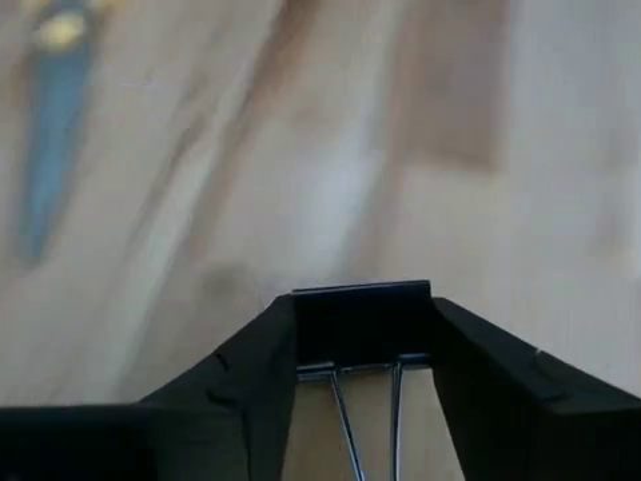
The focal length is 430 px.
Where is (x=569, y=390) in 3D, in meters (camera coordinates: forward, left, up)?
(0.060, -0.035, -0.021)

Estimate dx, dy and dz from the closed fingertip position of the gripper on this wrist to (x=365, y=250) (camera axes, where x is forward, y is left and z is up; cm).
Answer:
(1.6, -0.1, 1.6)

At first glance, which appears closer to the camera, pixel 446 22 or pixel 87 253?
pixel 87 253

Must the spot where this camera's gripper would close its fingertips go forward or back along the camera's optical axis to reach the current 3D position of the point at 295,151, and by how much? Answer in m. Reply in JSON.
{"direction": "forward", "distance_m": 0.029}

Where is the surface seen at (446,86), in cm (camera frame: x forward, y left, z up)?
(15.3, -4.5, 5.5)

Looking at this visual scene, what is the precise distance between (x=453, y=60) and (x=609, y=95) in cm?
5.9

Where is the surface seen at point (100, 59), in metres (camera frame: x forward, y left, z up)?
(0.149, 0.075, 0.062)

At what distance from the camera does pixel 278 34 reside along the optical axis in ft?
0.522

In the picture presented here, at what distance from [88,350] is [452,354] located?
3.43 inches

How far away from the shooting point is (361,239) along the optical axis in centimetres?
12.6

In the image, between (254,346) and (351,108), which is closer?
(254,346)

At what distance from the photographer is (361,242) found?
12.6 centimetres

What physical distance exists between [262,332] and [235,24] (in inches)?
4.92

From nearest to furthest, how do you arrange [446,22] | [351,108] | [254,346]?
[254,346]
[351,108]
[446,22]

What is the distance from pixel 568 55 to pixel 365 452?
0.526 ft

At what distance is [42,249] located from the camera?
11.9cm

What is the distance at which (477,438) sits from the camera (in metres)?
0.077

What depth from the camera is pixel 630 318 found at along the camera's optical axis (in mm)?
120

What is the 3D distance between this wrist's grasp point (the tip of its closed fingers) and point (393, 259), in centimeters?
2.2

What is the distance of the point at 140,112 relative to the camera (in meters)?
0.140

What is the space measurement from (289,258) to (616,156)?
0.116 m

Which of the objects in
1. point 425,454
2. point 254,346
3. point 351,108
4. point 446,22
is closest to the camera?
point 254,346

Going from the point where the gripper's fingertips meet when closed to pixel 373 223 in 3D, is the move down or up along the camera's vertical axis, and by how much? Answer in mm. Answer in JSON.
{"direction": "up", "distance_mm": 23}

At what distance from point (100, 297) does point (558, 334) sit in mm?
124

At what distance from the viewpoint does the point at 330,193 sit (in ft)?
0.433

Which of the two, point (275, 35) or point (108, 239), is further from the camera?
point (275, 35)

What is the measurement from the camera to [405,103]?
0.149m
